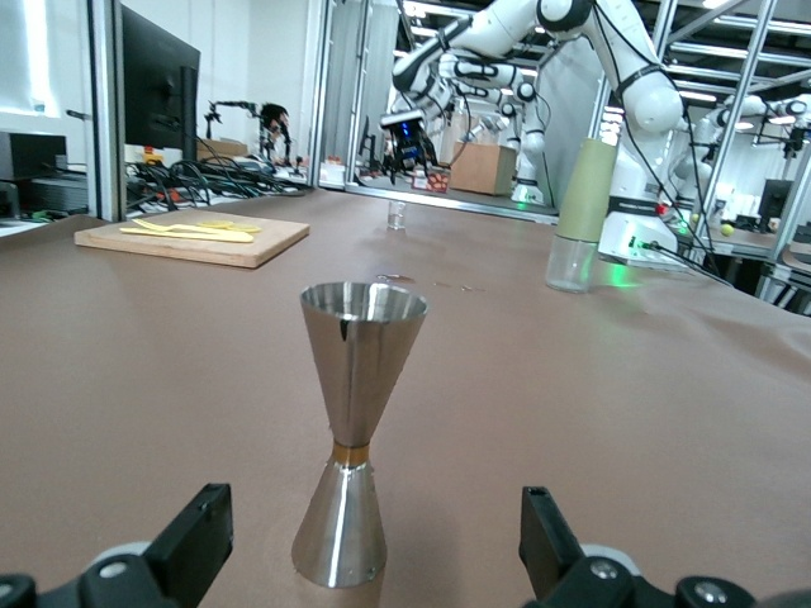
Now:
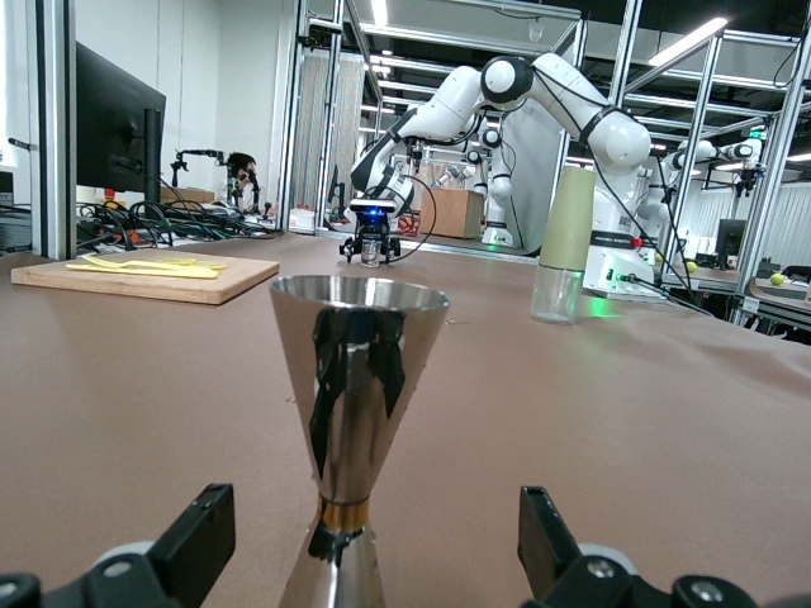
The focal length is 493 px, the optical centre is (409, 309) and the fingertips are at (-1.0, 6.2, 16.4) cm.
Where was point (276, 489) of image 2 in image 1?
[305, 434]
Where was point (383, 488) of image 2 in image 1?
[385, 438]
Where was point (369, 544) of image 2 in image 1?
[369, 475]
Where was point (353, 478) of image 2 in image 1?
[358, 429]
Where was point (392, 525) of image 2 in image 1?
[392, 467]
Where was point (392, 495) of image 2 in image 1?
[393, 445]
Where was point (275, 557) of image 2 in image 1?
[303, 484]
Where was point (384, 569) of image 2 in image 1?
[383, 495]
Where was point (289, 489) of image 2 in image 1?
[314, 434]
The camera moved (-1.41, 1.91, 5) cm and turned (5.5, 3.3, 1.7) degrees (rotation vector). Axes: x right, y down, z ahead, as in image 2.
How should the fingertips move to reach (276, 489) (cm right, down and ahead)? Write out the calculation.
Match in image 1: (305, 434)
Lens distortion: small
With the camera's turn undone = (305, 434) rotated by (-5.5, -3.3, -1.7) degrees = (276, 492)
Disparity in y = 492 - 489 = 3 px, too small to triangulate
Estimated depth: about 23.0 cm
Right of the camera = (x - centre x) * depth / focal length = (276 - 409) * 23.0 / 493 = -6.2 cm
Down from the camera = (y - centre y) * depth / focal length = (489 - 309) * 23.0 / 493 = 8.4 cm
Offset = (right, down, depth) - fingertips = (-6.2, 8.4, 23.0) - (-1.0, 6.2, 16.4) = (-5.2, 2.2, 6.6) cm
Would closing now pinch that exact spot? no
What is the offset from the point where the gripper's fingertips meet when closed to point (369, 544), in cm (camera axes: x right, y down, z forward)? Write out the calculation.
Match in image 1: (369, 475)
Lens distortion: small
With the camera's turn undone = (369, 475) rotated by (-5.5, -3.3, -1.7) degrees = (344, 532)
Disparity in x = 344 - 369 = -25 px
Pixels from centre = 344 - 409 = -65 px
Depth = (focal length * move right - pixels from centre * move ahead) / disparity = (493 * (-1.41) - (-65) * 5) / (-25) = (-695.13 - (-325)) / (-25) = -370.13 / (-25) = 14.8 cm
Right of the camera = (x - centre x) * depth / focal length = (369 - 409) * 14.8 / 493 = -1.2 cm
Down from the camera = (y - centre y) * depth / focal length = (544 - 309) * 14.8 / 493 = 7.1 cm
Offset = (right, down, depth) - fingertips = (-1.2, 7.1, 14.8) - (-1.0, 6.2, 16.4) = (-0.2, 0.9, -1.6) cm
Would closing now pinch that exact spot? yes
